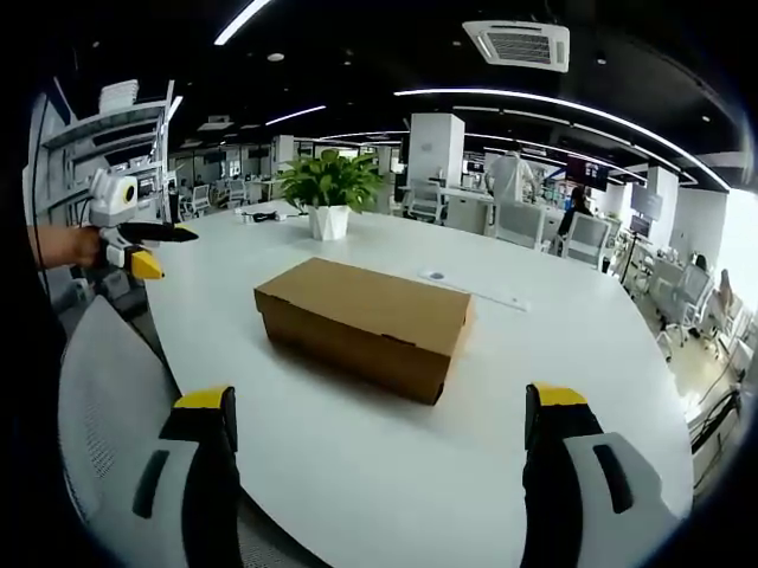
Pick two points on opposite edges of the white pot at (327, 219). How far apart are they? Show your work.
Physical size ≈ 13.9 cm
Edge pixels: (309, 223), (347, 223)
Size in pixels = 347 - 309 = 38 px
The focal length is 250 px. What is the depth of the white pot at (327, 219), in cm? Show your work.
Depth = focal length * physical size / size in pixels = 250 * 13.9 / 38 = 91.4 cm
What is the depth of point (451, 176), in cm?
528.6
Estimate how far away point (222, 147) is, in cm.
523.8
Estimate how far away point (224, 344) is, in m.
0.356
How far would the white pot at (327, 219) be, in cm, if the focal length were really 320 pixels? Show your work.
Depth = focal length * physical size / size in pixels = 320 * 13.9 / 38 = 117.1 cm
